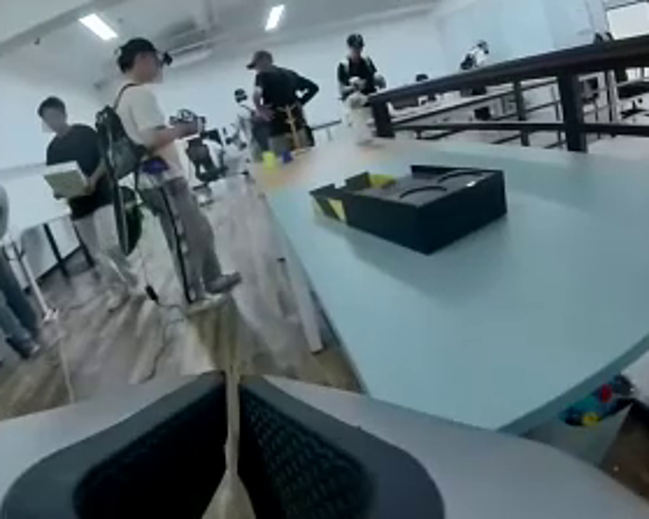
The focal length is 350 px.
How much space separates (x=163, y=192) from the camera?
73.48 inches

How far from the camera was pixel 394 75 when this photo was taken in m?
5.087

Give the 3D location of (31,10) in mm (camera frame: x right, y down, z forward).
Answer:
(-1791, -1562, 1360)

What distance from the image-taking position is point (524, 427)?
0.277 meters

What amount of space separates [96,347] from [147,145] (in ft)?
4.471

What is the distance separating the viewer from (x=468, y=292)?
1.486 ft

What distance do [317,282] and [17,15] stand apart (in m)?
2.573

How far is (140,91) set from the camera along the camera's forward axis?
155.4 cm

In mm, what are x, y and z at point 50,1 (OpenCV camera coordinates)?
(-1657, -1613, 1384)

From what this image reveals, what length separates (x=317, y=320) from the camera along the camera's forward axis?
5.217 feet

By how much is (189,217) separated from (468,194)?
5.865 ft

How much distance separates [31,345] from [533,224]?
272.3 centimetres

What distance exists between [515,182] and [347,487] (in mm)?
855

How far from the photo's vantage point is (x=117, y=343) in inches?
77.99

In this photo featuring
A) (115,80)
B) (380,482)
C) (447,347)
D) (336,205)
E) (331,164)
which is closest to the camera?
(380,482)

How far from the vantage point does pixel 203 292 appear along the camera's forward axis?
225.7 centimetres

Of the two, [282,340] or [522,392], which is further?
[282,340]

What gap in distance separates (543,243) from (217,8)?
5256 millimetres

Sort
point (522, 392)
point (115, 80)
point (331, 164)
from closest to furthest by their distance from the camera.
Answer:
point (522, 392)
point (331, 164)
point (115, 80)

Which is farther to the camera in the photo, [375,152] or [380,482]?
[375,152]

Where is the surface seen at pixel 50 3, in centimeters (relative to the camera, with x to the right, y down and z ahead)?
(-165.8, -159.8, 139.0)

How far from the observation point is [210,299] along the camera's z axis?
89.73 inches

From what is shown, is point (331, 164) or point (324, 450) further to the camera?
point (331, 164)
